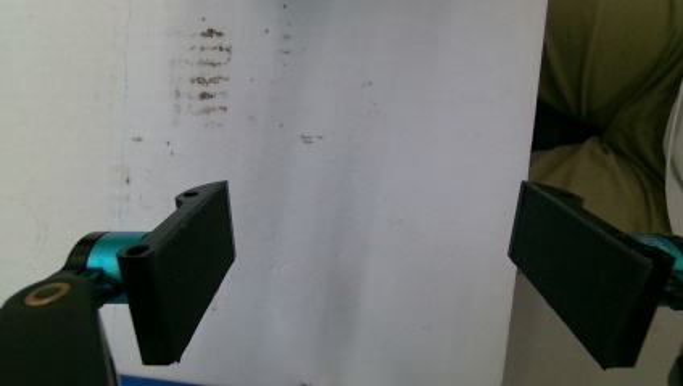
Looking at this photo, would you say the surface at <583, 275> is nearer to the camera than the white sheet near <363, 200>? True or false?
True.

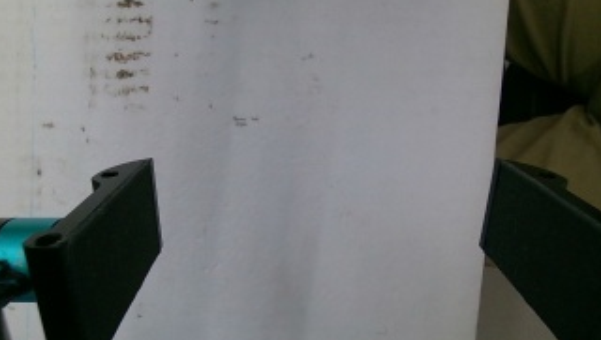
Looking at this photo, would you say the stained white sheet near <282, 89> is nearer to the camera than the surface at <511, 226>? True or false?
False.

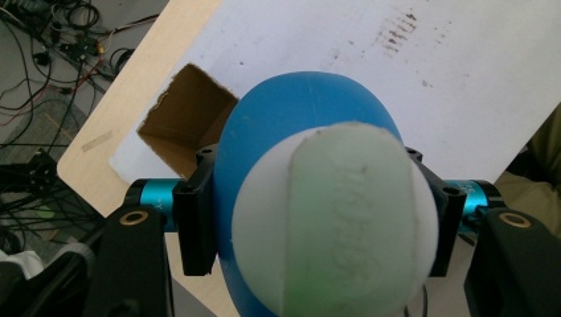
Looking at this photo, would you say the surface at <322, 250> is nearer to the camera than the surface at <184, 102>? True or false?
True.

